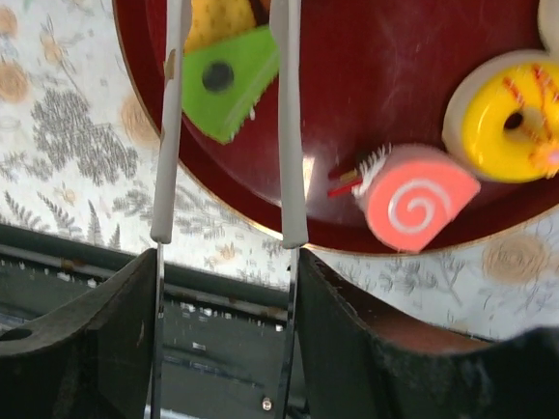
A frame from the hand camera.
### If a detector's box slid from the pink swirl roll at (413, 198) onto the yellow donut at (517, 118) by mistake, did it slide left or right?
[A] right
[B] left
[A] right

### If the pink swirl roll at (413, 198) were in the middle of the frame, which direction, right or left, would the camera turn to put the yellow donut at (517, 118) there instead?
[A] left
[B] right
[B] right

